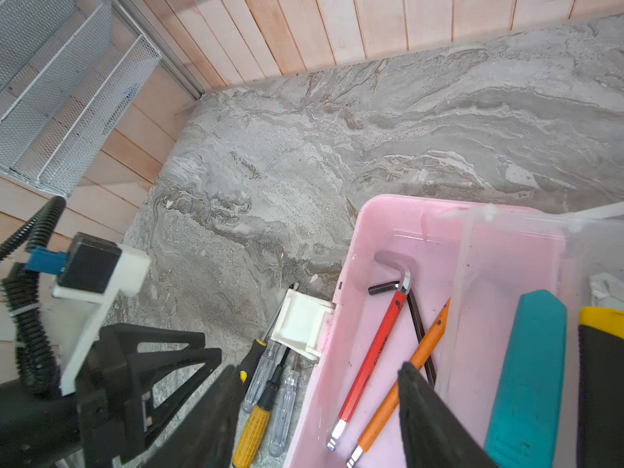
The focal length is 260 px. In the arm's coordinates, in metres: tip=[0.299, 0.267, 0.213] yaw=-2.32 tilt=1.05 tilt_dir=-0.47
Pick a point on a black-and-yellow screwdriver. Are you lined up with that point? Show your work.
Black-and-yellow screwdriver: at (255, 428)
Spot straight below the gripper: (400, 383)
Offset right in the image ≈ -0.151 m
Offset up in the image ≈ -0.036 m
Image right, in the arm's axes = (cos(yaw), sin(yaw)) = (cos(-2.32), sin(-2.32)) = (-0.681, -0.732)
Image up, in the arm's axes = (-sin(yaw), cos(yaw)) = (0.732, -0.681)
Move = offset right × image right + offset up × image up = -0.151 × (-0.681, -0.732) + (-0.036) × (0.732, -0.681) = (0.076, 0.135) m
Target = tip + move = (0.299, 0.267) + (0.076, 0.135) = (0.375, 0.402) m
Distance to move = √(0.076² + 0.135²) = 0.155 m
Lined up (within 0.02 m)? 0.155 ≥ 0.02, so no
